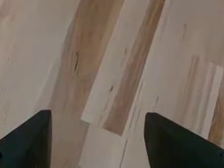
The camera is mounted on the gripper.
What's the additional depth of the spot at pixel x=218, y=5 compared with the spot at pixel x=37, y=27, in centimeters? Roughly is fine. Tell me briefly. Answer: by 7cm
depth check: the spot at pixel x=85, y=78 vs the spot at pixel x=180, y=16, which is farther
Tell me briefly. Answer: Looks like the spot at pixel x=180, y=16.
Camera-to-spot at pixel x=210, y=66 range, in centimeters? Roughly is fine. Tell me briefly. Answer: Somewhere near 33cm.
Give the 3D distance separating the spot at pixel x=16, y=41 and the spot at pixel x=218, y=5. (Unit: centimeters) Roughly is fine. Tell me briefly. Answer: Close to 24cm.
How much is the distance from the spot at pixel x=109, y=34 to the spot at pixel x=85, y=78, in centimeters? Roughly is fine. Tell me briefly. Answer: I get 6cm.
what depth is the spot at pixel x=16, y=41 at
(Unit: centimeters) Roughly is fine. Tell me briefly. Answer: Close to 27cm.
please estimate depth for the spot at pixel x=109, y=34
(Unit: centimeters) Roughly is fine. Tell me briefly. Answer: Depth: 30cm.
